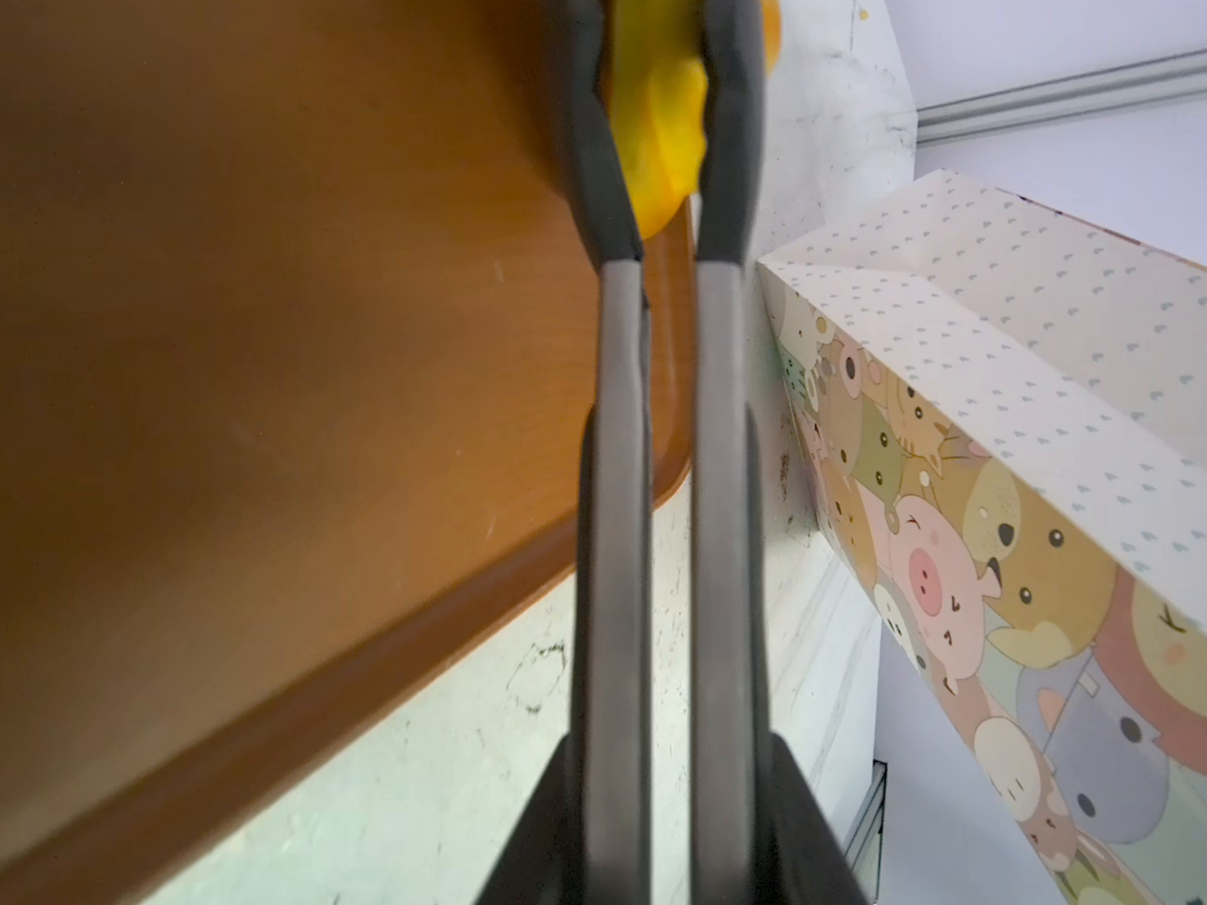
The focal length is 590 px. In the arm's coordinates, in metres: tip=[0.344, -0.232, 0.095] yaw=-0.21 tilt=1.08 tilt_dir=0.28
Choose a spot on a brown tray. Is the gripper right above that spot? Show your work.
Brown tray: at (227, 280)
Going straight down, the gripper lands at: (386, 674)
Error right in the image ≈ -0.027 m
Error up in the image ≈ 0.076 m
Image right, in the arm's axes = (cos(yaw), sin(yaw)) = (cos(-0.21), sin(-0.21)) = (0.978, -0.208)
Image up, in the arm's axes = (-sin(yaw), cos(yaw)) = (0.208, 0.978)
Move = error right * image right + error up * image up = -0.027 * (0.978, -0.208) + 0.076 * (0.208, 0.978) = (-0.011, 0.080) m
Target = tip + move = (0.344, -0.232) + (-0.011, 0.080) = (0.333, -0.152) m
Distance to move = sqrt((-0.011)^2 + 0.080^2) = 0.081 m
Lined up (within 0.02 m)? 0.081 >= 0.02, so no
